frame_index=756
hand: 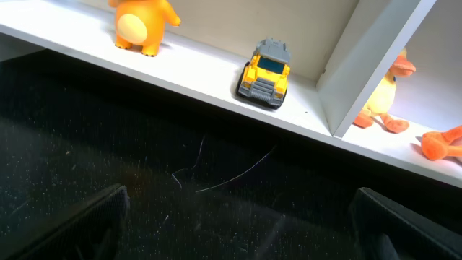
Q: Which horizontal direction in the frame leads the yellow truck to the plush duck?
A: Right
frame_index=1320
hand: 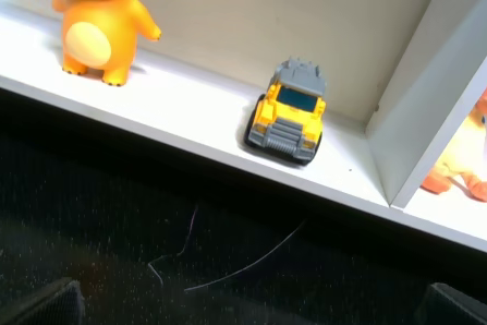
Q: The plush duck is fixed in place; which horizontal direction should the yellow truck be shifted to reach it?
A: Right
